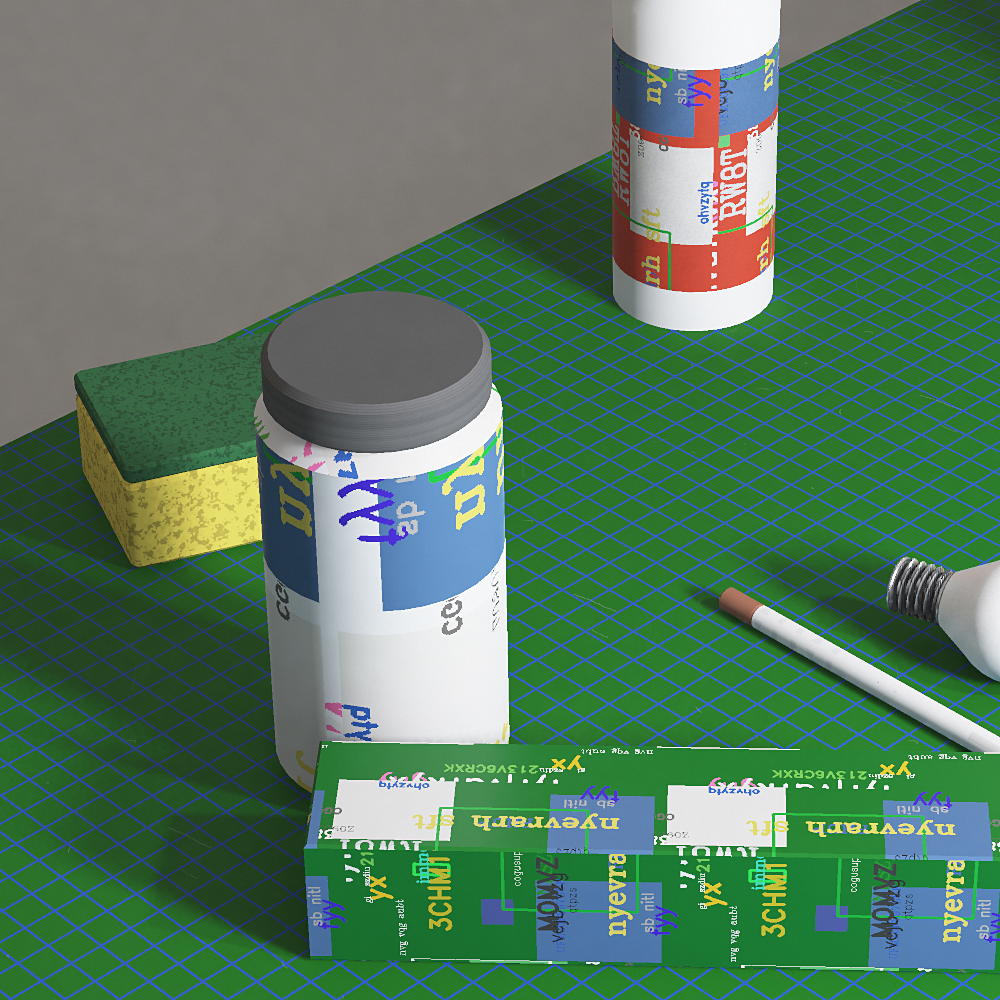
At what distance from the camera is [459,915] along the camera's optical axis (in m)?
0.972

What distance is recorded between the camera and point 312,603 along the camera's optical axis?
3.261 feet

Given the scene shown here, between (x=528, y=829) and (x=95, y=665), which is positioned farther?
(x=95, y=665)

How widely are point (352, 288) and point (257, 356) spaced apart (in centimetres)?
11.3

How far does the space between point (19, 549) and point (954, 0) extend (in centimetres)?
48.5

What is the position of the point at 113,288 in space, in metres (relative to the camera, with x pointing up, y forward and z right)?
(0.156, 2.754, -0.285)

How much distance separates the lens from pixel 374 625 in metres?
0.991

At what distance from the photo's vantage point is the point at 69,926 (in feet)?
3.272

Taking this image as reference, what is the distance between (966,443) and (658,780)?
0.807ft

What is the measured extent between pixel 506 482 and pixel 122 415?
12.3cm

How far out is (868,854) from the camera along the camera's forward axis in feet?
3.133

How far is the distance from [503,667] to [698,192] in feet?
0.799

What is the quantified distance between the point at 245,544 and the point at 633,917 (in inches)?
8.98

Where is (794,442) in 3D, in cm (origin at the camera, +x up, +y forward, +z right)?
(1.8, 118.6, 9.3)

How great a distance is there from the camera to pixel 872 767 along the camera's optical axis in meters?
0.985

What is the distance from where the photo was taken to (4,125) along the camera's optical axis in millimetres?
2968

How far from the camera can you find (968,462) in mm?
1175

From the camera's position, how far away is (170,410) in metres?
1.139

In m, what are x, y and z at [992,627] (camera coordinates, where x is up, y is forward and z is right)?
(-0.036, 1.058, 0.139)
